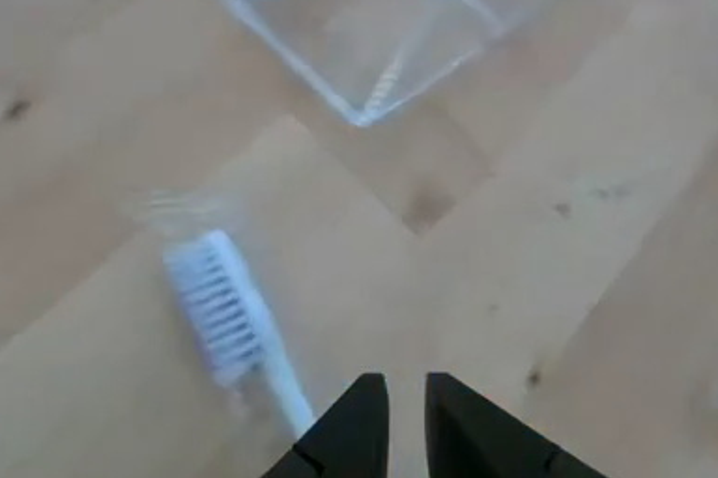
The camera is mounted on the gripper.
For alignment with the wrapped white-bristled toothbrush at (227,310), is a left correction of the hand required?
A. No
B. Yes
B. Yes
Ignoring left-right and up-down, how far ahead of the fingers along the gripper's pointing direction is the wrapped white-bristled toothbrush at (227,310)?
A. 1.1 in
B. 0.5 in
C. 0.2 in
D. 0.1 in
A. 1.1 in
